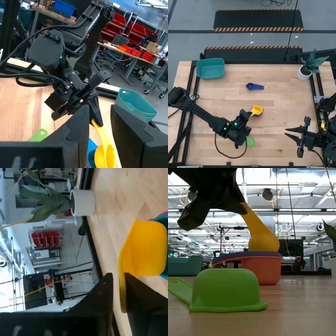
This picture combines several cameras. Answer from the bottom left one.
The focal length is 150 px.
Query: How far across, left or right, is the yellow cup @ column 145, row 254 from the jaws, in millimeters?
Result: right: 29 millimeters
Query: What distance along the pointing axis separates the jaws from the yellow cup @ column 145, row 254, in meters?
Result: 0.047 meters
